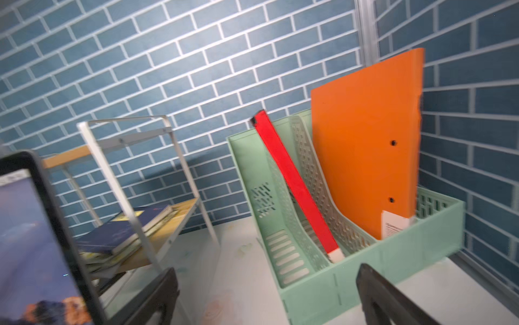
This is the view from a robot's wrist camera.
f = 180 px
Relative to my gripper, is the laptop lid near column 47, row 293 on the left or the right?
left
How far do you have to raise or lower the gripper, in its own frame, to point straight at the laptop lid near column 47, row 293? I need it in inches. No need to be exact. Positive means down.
+2
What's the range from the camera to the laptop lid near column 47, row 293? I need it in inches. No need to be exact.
6
